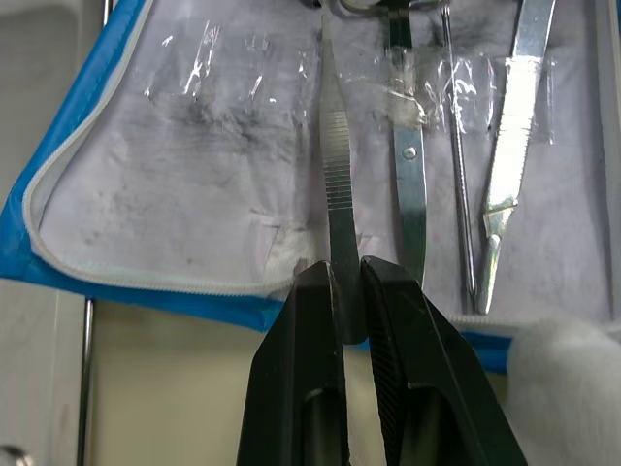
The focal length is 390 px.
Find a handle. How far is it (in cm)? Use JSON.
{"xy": [490, 266], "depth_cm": 10.7}
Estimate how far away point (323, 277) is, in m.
0.085
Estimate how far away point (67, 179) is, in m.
0.123
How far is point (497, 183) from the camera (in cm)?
11.3
